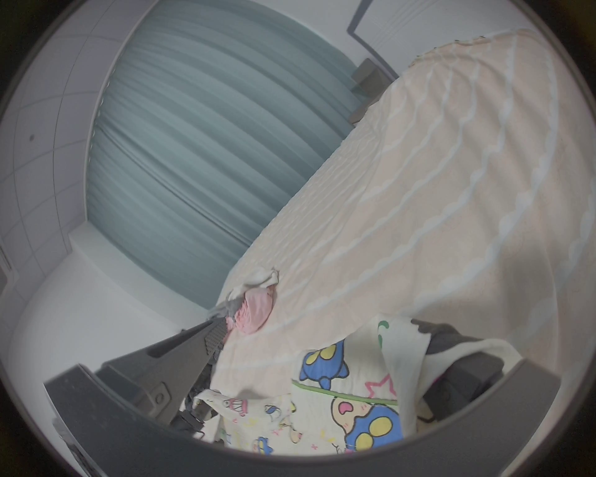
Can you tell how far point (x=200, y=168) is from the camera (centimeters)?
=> 115.5 centimeters.
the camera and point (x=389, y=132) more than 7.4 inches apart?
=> Yes.
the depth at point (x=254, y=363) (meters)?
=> 0.293 meters.
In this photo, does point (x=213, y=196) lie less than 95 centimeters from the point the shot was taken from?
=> No.
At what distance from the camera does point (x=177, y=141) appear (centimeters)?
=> 101.4 centimeters.
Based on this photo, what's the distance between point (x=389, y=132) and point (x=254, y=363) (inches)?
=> 24.4 inches.
